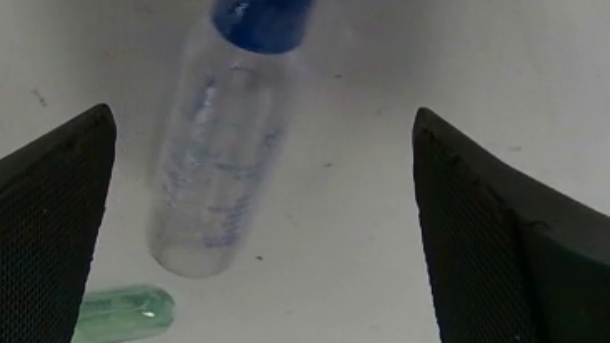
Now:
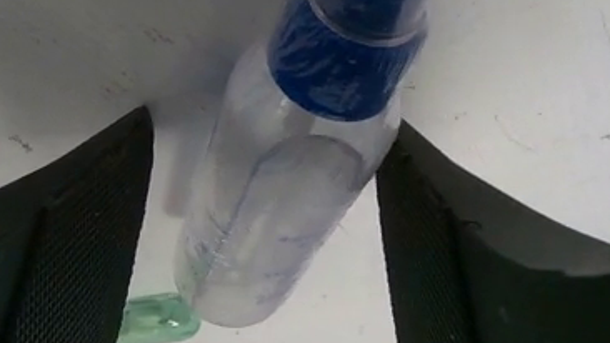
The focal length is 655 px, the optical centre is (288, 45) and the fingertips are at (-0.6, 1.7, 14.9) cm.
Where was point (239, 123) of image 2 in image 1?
[190, 71]
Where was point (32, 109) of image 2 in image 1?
[50, 65]
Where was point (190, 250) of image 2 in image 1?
[157, 214]
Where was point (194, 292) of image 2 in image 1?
[159, 254]
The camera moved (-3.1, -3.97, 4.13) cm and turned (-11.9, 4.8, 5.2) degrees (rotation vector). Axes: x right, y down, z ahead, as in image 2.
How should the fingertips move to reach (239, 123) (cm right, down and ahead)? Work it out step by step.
Match in image 1: (190, 71)
Lens distortion: small
Without the rotation = (190, 71) rotated by (11.9, -4.8, -5.2) degrees = (128, -55)
Disparity in y = -55 - 123 = -178 px
Pixels from centre = -55 - 45 = -100 px
Depth = (focal length * move down - pixels from centre * move ahead) / disparity = (655 * (-3.97) - (-100) * 4.13) / (-178) = (-2600.35 - (-413)) / (-178) = -2187.35 / (-178) = 12.3 cm
Right of the camera = (x - centre x) * depth / focal length = (239 - 288) * 12.3 / 655 = -0.9 cm
Down from the camera = (y - centre y) * depth / focal length = (123 - 45) * 12.3 / 655 = 1.5 cm
Offset = (right, down, depth) - fingertips = (-0.9, 1.5, 12.3) - (-0.6, 1.7, 14.9) = (-0.3, -0.2, -2.6) cm
Between the fingers? no
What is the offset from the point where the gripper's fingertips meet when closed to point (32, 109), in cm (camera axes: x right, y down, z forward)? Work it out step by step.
Match in image 1: (50, 65)
Lens distortion: small
Without the rotation = (50, 65) rotated by (11.9, -4.8, -5.2) degrees = (-21, -49)
Disparity in y = -49 - 109 = -158 px
Pixels from centre = -49 - 45 = -94 px
Depth = (focal length * move down - pixels from centre * move ahead) / disparity = (655 * (-3.97) - (-94) * 4.13) / (-158) = (-2600.35 - (-388.22)) / (-158) = -2212.13 / (-158) = 14.0 cm
Right of the camera = (x - centre x) * depth / focal length = (32 - 288) * 14.0 / 655 = -5.5 cm
Down from the camera = (y - centre y) * depth / focal length = (109 - 45) * 14.0 / 655 = 1.4 cm
Offset = (right, down, depth) - fingertips = (-5.5, 1.4, 14.0) - (-0.6, 1.7, 14.9) = (-4.9, -0.3, -0.9) cm
Between the fingers? maybe
